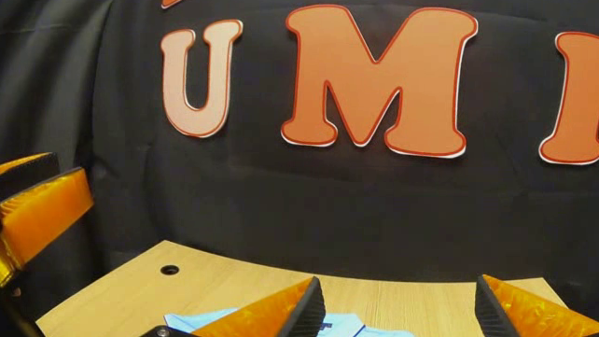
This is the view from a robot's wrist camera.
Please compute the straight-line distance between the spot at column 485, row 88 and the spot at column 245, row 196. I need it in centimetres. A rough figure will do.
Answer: approx 57 cm
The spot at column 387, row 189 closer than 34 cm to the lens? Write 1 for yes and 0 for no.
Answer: 0
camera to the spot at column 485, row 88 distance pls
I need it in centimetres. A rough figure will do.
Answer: 44 cm or so.
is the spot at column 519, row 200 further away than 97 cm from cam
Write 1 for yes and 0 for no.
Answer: 0
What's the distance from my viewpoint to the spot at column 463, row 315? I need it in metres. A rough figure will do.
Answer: The spot at column 463, row 315 sits about 0.47 m away.
